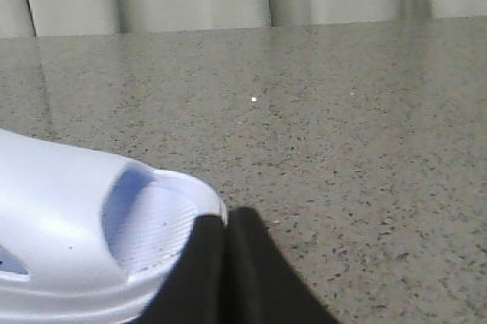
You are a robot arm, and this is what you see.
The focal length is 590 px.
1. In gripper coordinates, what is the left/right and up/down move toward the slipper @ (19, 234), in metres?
0.08 left and 0.06 down
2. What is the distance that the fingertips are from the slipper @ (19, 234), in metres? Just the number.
0.14
